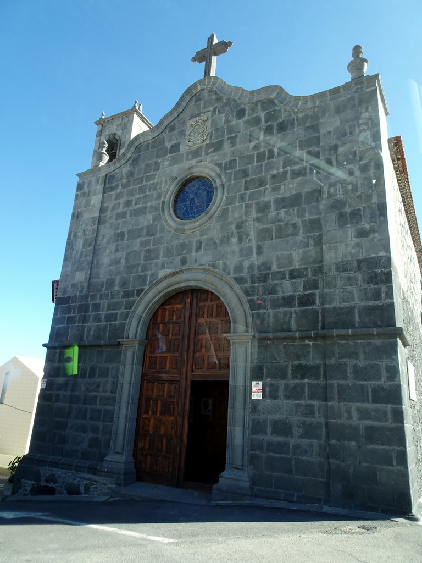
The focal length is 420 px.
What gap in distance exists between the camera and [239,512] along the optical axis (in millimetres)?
6359

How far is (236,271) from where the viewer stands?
8.58 metres

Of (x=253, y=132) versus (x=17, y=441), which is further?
(x=17, y=441)

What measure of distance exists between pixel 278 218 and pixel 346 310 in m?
2.35

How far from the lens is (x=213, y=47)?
11.1 metres

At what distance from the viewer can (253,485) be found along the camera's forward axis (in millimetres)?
7188

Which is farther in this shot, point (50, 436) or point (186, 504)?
point (50, 436)

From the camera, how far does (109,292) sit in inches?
407

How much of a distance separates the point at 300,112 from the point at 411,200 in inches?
151

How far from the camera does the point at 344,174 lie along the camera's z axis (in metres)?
7.89

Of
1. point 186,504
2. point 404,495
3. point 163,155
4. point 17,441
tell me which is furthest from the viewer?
point 17,441

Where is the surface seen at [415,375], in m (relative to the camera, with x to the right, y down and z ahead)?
(4.23, 1.95, 8.76)

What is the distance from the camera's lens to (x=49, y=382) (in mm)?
10438

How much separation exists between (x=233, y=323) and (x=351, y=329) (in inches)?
89.6

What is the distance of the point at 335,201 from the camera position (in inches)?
308

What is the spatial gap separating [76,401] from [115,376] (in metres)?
1.22

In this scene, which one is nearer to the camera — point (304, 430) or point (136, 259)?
point (304, 430)

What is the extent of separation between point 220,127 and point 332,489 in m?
7.83

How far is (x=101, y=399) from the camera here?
9508mm

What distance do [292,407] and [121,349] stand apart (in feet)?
13.9

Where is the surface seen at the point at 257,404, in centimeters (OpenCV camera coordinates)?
(83, 221, 757)

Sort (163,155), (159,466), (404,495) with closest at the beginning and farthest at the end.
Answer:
(404,495) < (159,466) < (163,155)

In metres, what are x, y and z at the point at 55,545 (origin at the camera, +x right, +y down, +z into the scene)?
(-1.73, 2.93, 4.70)
